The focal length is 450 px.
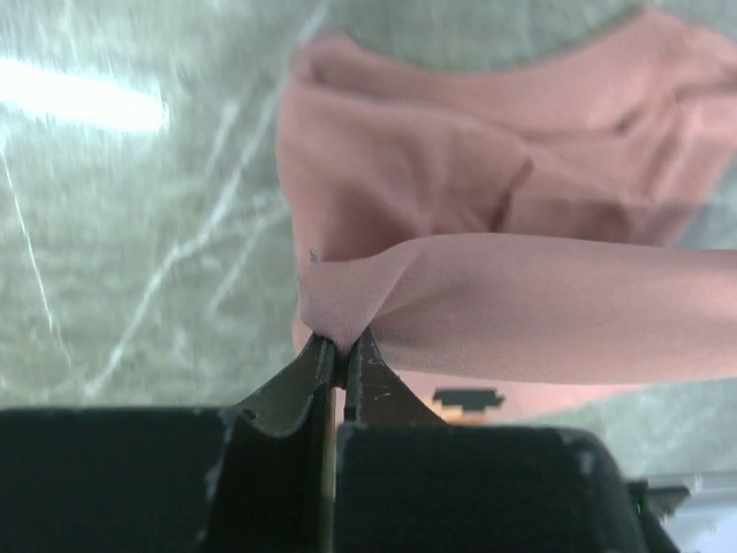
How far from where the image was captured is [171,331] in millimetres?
233

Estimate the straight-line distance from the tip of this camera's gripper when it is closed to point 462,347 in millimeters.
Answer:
43

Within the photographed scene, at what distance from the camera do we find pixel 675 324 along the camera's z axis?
0.180m

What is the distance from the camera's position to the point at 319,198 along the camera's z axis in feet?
0.646

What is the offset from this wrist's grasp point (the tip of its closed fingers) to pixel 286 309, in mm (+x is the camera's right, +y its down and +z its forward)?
(-37, -2, 93)

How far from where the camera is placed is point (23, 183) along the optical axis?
0.175m

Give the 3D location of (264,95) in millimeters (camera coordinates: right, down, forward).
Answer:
(-40, -72, 176)

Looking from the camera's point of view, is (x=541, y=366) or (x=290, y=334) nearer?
(x=541, y=366)

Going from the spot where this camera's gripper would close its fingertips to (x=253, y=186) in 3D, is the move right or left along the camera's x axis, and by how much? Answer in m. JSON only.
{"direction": "left", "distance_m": 0.044}

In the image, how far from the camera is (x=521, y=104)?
0.201 meters

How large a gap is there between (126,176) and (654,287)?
0.709 ft

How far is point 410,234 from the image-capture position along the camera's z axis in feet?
0.688

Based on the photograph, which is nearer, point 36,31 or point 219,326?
point 36,31

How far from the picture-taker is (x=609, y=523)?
29 millimetres

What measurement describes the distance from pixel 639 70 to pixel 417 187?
115mm

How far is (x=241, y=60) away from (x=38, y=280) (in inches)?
5.25

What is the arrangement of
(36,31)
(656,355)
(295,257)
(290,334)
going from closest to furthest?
(36,31)
(656,355)
(295,257)
(290,334)

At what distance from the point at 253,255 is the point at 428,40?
0.398ft

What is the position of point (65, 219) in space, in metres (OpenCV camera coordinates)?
(-0.126, -0.025, 0.186)

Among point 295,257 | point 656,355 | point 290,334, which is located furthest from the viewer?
point 290,334

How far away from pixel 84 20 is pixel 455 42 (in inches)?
5.29

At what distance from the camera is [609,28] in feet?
0.630

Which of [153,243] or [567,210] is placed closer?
[153,243]

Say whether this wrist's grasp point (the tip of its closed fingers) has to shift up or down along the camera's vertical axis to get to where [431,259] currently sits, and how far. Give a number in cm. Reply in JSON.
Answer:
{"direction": "up", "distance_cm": 2.4}

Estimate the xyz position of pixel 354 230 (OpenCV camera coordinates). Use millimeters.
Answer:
(-6, -22, 203)

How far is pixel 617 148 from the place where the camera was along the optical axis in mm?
224

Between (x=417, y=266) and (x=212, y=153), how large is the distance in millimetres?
98
